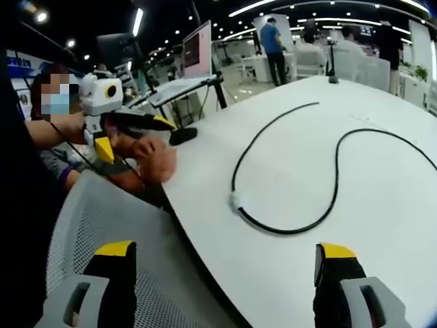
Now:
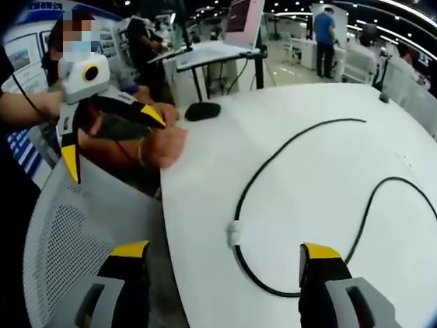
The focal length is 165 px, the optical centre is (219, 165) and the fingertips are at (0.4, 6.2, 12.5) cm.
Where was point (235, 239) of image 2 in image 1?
[237, 203]
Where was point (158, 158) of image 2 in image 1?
[158, 174]
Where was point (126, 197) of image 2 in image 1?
[139, 206]
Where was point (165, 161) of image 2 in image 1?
[164, 175]
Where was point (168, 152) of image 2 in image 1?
[165, 167]
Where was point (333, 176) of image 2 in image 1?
[300, 145]
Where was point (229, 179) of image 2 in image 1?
[219, 170]
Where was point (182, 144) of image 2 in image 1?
[174, 159]
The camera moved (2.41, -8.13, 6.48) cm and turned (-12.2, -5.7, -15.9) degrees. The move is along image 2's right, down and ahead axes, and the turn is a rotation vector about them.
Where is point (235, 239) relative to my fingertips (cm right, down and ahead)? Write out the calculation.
Match in image 1: (237, 203)
Lens distortion: small
Corrected for the turn = (237, 203) rotated by (12.2, 5.7, 15.9) degrees = (247, 174)
Parallax in y = 174 - 239 = -65 px
Pixels from centre = 174 - 165 = 9 px
Depth = (focal length * move down - pixels from centre * move ahead) / parallax = (165 * (-8.13) - 9 * 6.48) / (-65) = (-1341.45 - 58.32) / (-65) = -1399.77 / (-65) = 21.5 cm
Right of the camera: about 2.4 cm
Down from the camera: about 10.3 cm
Offset = (right, down, depth) - fingertips = (2.4, 10.3, 21.5) - (0.4, 6.2, 12.5) = (2.0, 4.1, 9.0) cm
If I closed now, would that point be between the fingertips? no
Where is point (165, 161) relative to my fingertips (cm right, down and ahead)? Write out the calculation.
Match in image 1: (164, 175)
Lens distortion: small
Corrected for the turn = (164, 175) rotated by (12.2, 5.7, 15.9) degrees = (185, 127)
Parallax in y = 127 - 161 = -34 px
Pixels from centre = 127 - 165 = -38 px
Depth = (focal length * move down - pixels from centre * move ahead) / parallax = (165 * (-8.13) - (-38) * 6.48) / (-34) = (-1341.45 - (-246.24)) / (-34) = -1095.21 / (-34) = 32.2 cm
Right of the camera: about -10.9 cm
Down from the camera: about -0.9 cm
Offset = (right, down, depth) - fingertips = (-10.9, -0.9, 32.2) - (0.4, 6.2, 12.5) = (-11.3, -7.1, 19.7) cm
If I closed now, would that point be between the fingertips? no
